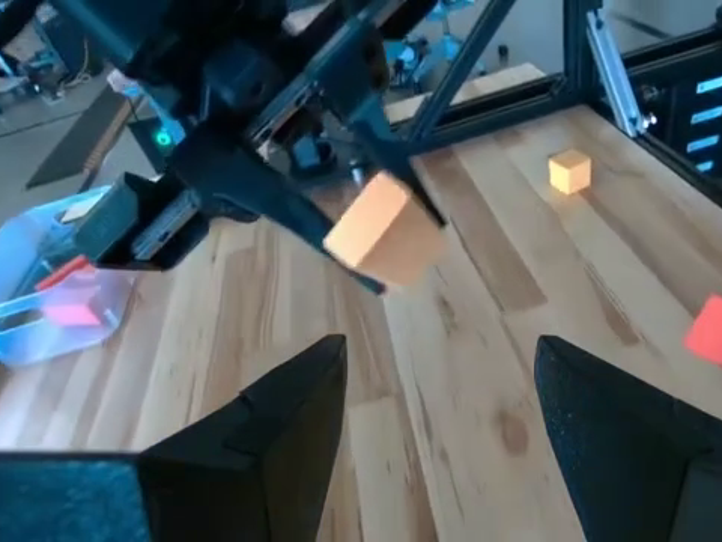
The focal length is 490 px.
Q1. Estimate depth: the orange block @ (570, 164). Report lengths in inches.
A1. 19.2 inches

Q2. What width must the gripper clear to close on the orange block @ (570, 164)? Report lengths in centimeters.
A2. 4.0 centimeters

